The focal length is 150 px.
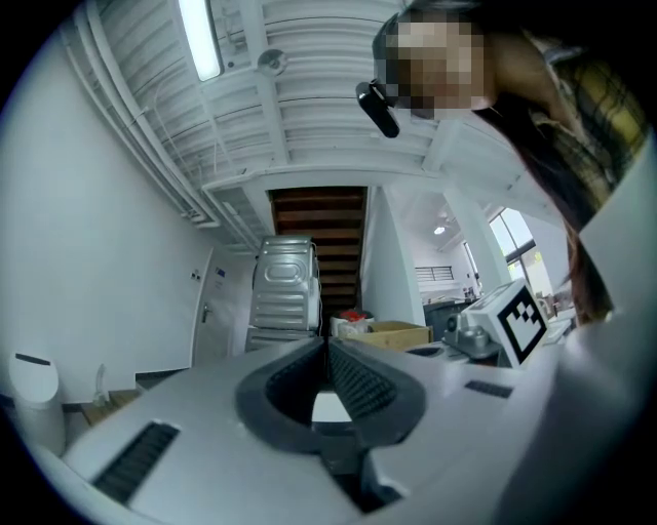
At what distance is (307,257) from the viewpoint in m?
1.293

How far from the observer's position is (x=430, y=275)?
16.505 ft

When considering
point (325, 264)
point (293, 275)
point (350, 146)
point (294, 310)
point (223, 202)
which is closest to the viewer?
point (294, 310)

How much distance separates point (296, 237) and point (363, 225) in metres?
1.022

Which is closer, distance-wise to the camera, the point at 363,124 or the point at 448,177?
the point at 363,124

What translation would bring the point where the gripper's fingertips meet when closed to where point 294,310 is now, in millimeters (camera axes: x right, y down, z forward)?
(-269, 291, 1016)

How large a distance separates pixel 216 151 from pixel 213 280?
1979 mm

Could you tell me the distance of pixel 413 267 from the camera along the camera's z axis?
3.976 ft

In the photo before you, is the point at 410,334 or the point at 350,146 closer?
the point at 410,334

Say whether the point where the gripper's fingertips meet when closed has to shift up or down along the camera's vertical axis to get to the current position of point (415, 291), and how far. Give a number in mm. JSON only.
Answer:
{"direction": "down", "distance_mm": 164}

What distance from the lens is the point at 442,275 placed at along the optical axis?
504.2cm

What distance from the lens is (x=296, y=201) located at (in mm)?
1849

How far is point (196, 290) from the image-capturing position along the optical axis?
1.903 metres

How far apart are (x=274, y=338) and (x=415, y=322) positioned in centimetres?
104.9

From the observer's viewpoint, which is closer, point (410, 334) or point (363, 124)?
point (410, 334)

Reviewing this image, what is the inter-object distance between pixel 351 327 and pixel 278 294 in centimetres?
60.2

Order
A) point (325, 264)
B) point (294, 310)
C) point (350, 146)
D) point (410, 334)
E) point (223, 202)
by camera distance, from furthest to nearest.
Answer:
point (325, 264)
point (223, 202)
point (350, 146)
point (294, 310)
point (410, 334)

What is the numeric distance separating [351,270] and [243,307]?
2237mm

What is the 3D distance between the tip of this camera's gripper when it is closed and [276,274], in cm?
120.5

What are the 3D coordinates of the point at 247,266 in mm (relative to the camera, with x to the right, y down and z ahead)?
(-1743, 36, 3123)

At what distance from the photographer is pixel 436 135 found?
1.139 m

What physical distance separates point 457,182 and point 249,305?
3863 millimetres

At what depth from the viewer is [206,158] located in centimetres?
130.9

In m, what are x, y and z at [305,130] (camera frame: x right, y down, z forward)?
(-0.230, -1.317, 1.238)

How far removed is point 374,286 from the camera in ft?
6.864

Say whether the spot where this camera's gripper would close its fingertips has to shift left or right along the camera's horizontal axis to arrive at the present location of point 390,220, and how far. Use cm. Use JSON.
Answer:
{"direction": "right", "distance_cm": 60.6}

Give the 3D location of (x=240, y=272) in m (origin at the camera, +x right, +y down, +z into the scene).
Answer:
(-1.893, 0.168, 3.075)
